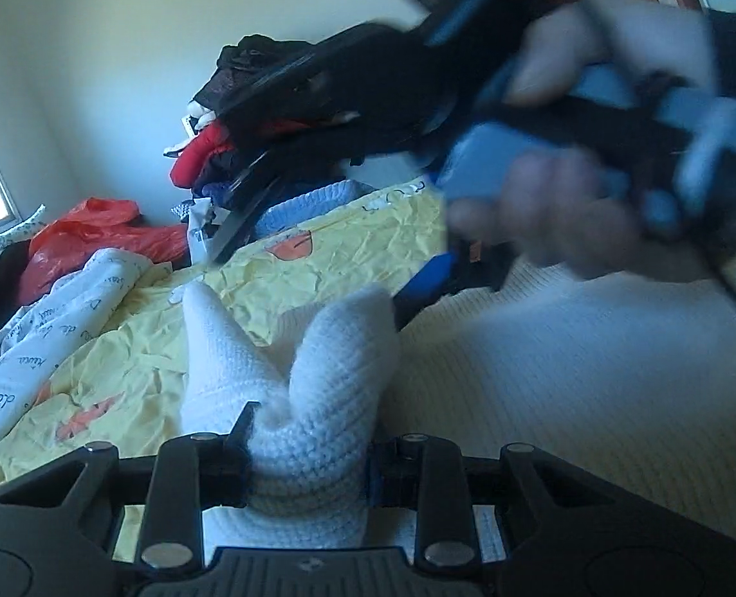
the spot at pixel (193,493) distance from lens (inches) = 3
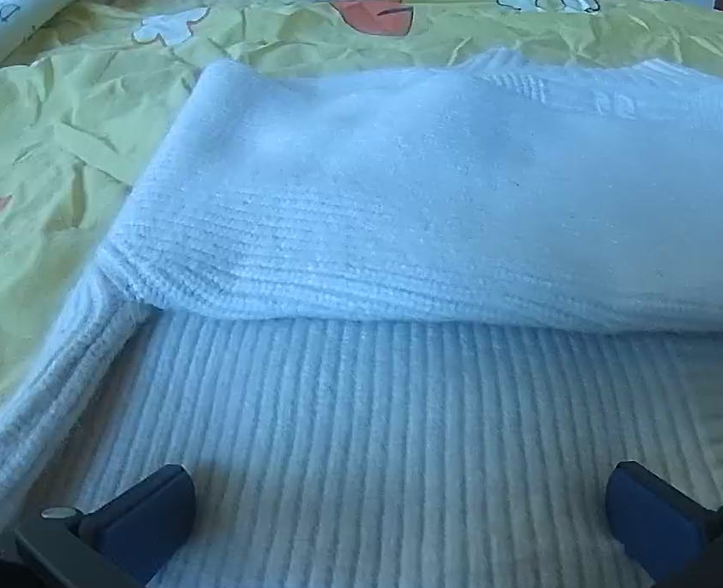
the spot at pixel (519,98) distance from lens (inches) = 11
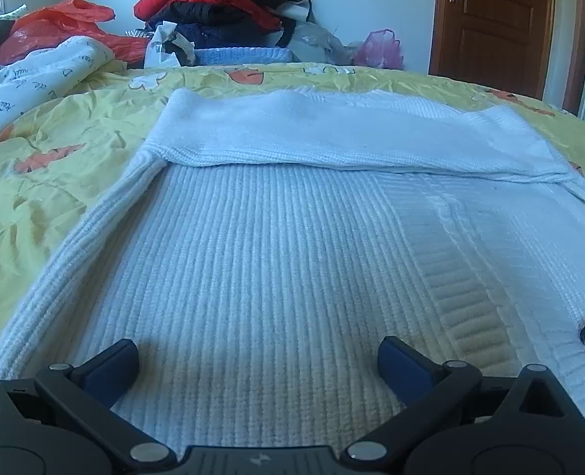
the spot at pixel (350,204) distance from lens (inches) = 10
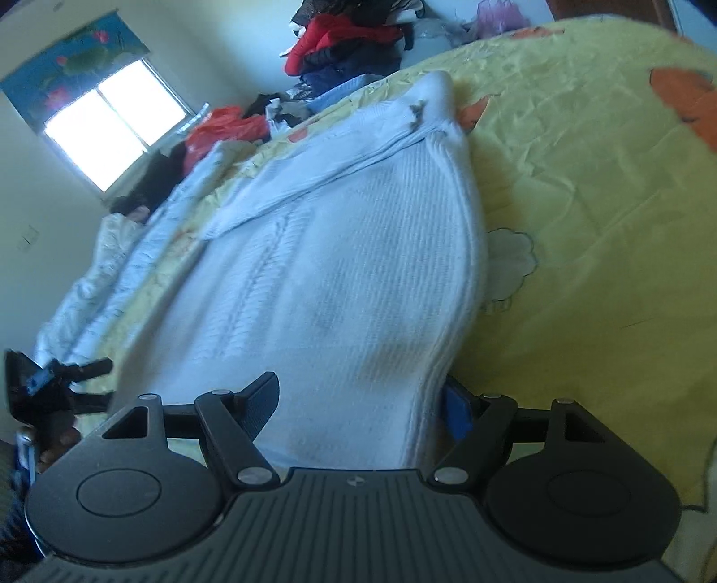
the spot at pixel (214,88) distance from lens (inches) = 94
